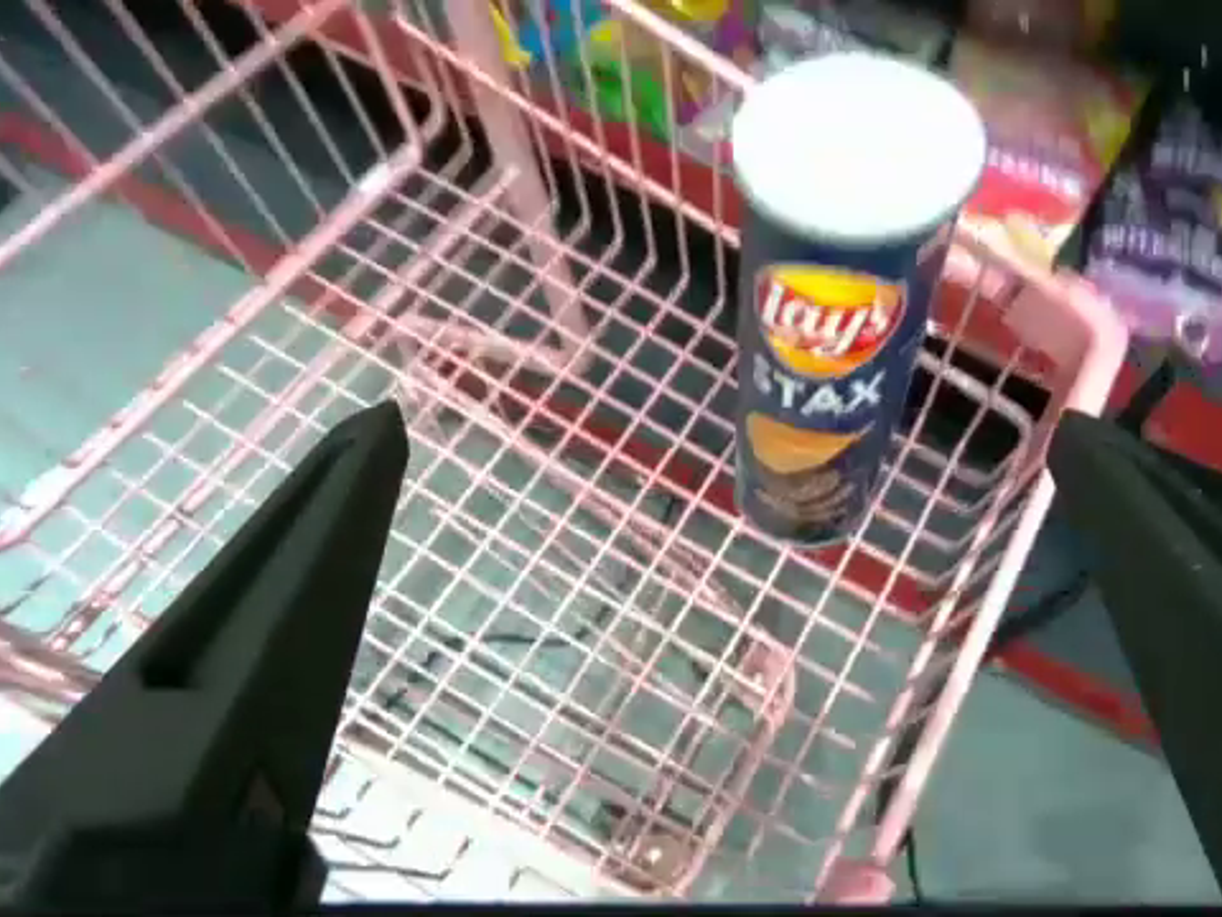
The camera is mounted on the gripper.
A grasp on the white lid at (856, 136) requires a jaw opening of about sixty-eight millimetres.
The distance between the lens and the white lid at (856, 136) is two hundred twenty-two millimetres.
